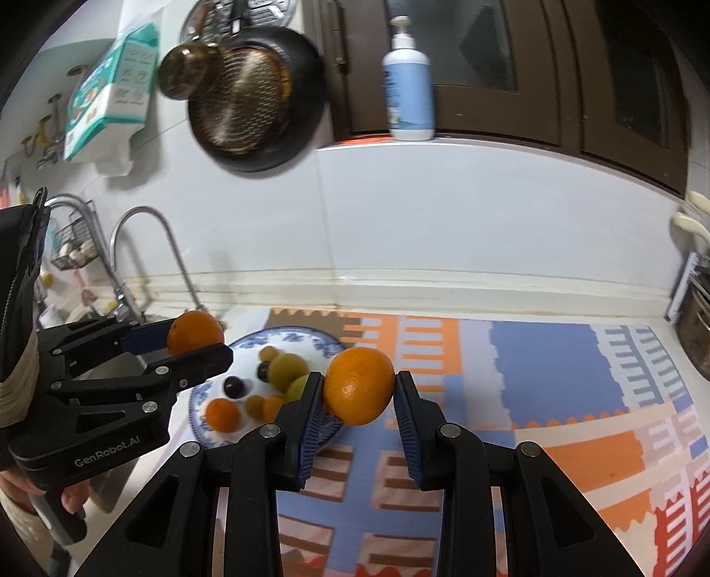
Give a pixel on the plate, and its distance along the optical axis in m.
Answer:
[306, 337], 0.375 m

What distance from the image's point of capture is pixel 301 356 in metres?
0.35

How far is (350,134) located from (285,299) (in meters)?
0.29

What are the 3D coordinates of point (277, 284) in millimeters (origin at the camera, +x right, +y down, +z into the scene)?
(-139, -35, 448)

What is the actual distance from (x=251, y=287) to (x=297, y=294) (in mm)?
91

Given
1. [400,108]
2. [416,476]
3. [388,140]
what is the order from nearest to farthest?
1. [416,476]
2. [400,108]
3. [388,140]

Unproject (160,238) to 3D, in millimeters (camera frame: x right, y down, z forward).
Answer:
(-419, -141, 455)

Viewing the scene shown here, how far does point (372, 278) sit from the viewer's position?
1.381ft

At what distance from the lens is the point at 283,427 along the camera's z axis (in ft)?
0.25

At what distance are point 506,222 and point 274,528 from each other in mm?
396

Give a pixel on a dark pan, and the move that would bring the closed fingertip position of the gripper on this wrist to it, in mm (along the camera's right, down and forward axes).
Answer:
[252, 97], offset (-131, -291, 115)

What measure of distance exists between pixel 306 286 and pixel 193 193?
266mm

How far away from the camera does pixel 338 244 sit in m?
0.40

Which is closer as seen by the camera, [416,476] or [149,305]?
[416,476]

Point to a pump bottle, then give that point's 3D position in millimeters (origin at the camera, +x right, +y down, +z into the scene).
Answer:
(408,84), at (61, -272, 252)

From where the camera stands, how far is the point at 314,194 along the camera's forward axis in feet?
1.18

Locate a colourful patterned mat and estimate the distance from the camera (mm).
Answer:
[532, 368], 294 mm

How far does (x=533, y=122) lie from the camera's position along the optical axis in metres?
0.28

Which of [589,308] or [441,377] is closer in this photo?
[441,377]

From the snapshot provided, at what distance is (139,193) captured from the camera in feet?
1.30

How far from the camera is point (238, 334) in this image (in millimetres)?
411
